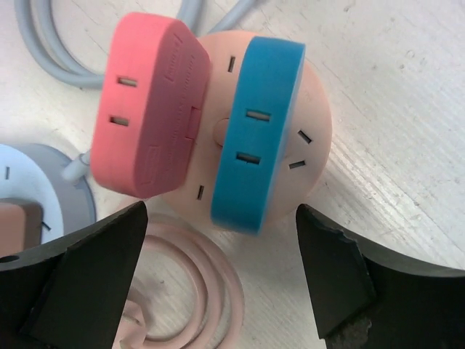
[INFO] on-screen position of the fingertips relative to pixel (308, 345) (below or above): above
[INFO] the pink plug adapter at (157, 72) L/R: left
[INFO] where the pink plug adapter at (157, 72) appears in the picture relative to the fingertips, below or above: above
